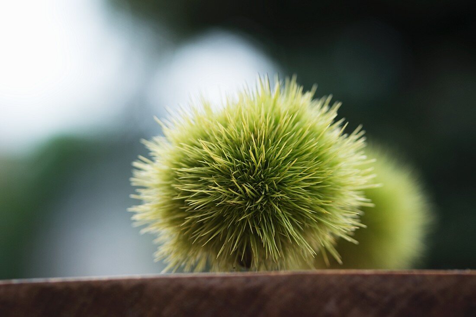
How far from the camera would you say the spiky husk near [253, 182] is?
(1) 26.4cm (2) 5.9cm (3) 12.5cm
(3) 12.5cm
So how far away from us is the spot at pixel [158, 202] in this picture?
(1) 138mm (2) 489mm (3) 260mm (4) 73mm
(1) 138mm
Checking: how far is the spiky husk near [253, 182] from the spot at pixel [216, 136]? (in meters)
0.016m
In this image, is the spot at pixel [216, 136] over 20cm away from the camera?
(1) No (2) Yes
(1) No
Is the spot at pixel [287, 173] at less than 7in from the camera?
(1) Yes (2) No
(1) Yes
